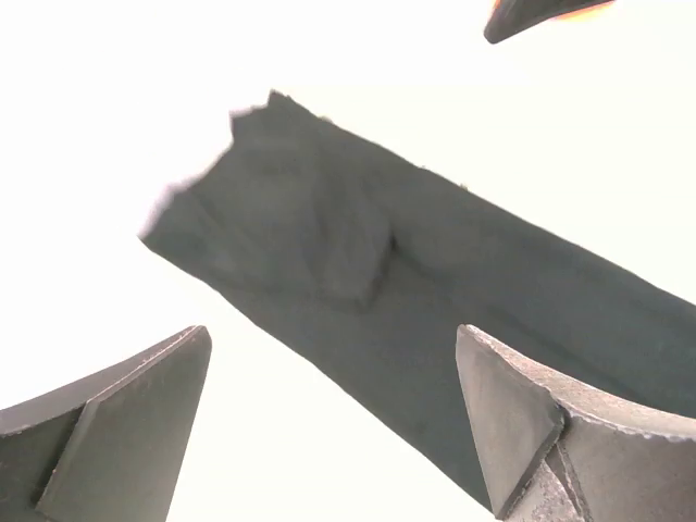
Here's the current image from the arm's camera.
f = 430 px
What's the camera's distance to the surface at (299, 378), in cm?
Somewhere near 40.5 centimeters.

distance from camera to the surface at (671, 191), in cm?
Roughly 42.0 centimeters.

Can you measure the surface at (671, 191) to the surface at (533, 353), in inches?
About 8.7 inches.

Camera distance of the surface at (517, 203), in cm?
I'd estimate 43.7 centimeters.

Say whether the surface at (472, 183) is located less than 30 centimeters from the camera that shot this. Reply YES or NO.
NO

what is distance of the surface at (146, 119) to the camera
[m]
The depth is 0.533 meters.

